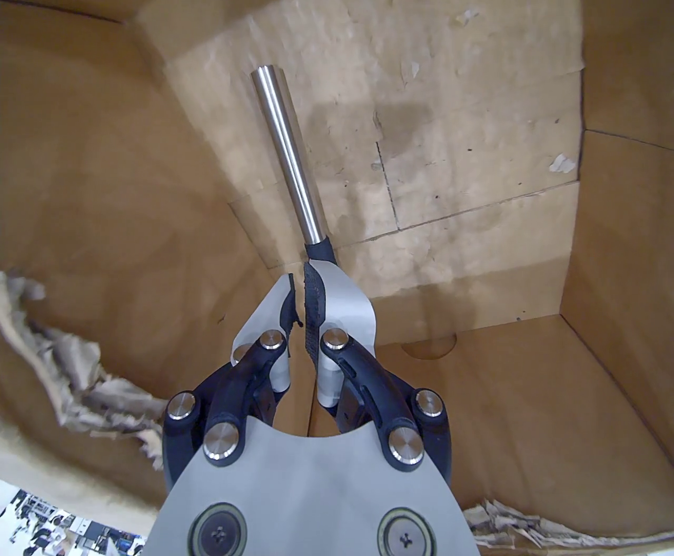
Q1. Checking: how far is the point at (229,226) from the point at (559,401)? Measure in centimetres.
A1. 25.8 cm

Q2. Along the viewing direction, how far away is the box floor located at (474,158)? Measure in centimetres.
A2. 14.6 cm

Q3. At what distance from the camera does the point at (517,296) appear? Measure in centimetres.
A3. 19.6 cm

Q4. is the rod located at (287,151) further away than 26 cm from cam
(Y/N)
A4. N

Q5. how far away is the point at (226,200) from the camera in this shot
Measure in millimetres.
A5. 183 mm

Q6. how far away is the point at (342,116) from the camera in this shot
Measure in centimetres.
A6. 14.2 cm

